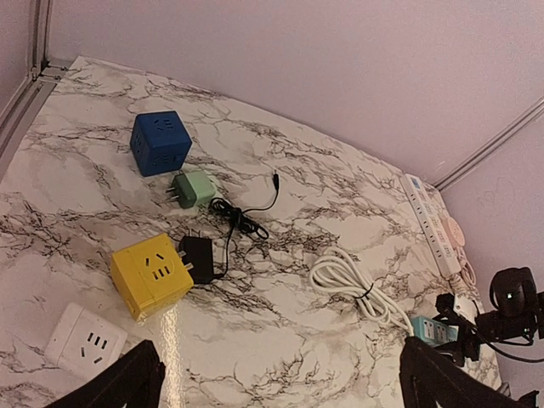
The distance from the camera to the blue cube socket seen at <161, 142> is 31.8cm.
The distance from the camera to the black plug seen at <197, 248> is 31.0cm.
The distance from the camera to the yellow cube socket seen at <151, 278> is 23.2cm.
The distance from the camera to the green adapter seen at <191, 189> is 34.6cm.
